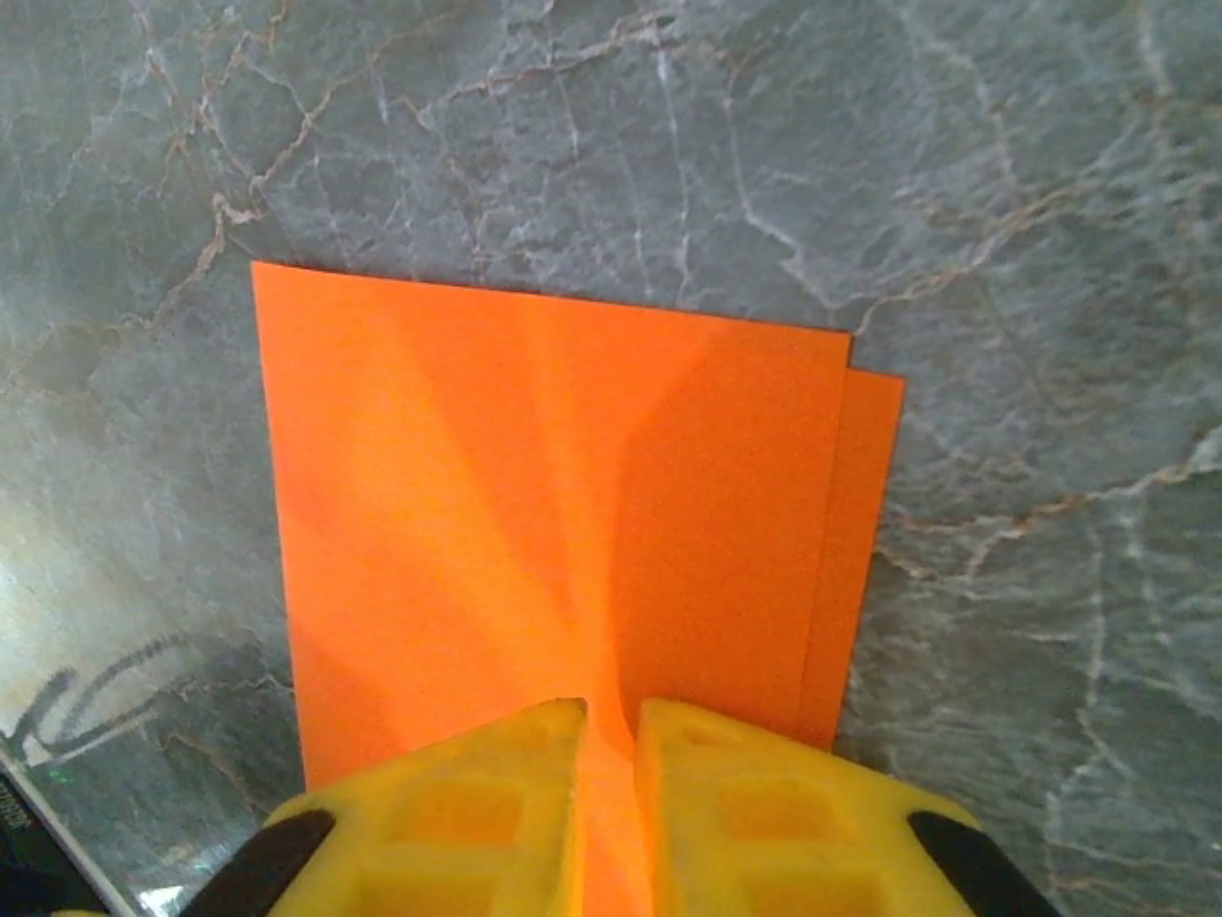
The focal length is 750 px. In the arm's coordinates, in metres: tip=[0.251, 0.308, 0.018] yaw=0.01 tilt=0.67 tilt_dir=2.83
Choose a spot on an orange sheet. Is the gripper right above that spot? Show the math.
Orange sheet: pixel (545, 497)
Where the gripper would land: (622, 732)
Offset right in the picture ≈ -0.011 m
Offset up in the picture ≈ 0.029 m
Picture right, in the arm's axes = (cos(yaw), sin(yaw)) = (cos(0.01), sin(0.01)) = (1.000, 0.010)
Picture up, in the arm's axes = (-sin(yaw), cos(yaw)) = (-0.010, 1.000)
Move = offset right · picture right + offset up · picture up = -0.011 · (1.000, 0.010) + 0.029 · (-0.010, 1.000) = (-0.011, 0.029) m
Target = tip + move = (0.251, 0.308) + (-0.011, 0.029) = (0.240, 0.337) m
Length of the move = √((-0.011)² + 0.029²) = 0.031 m
Lined up (within 0.02 m)? 0.031 ≥ 0.02, so no
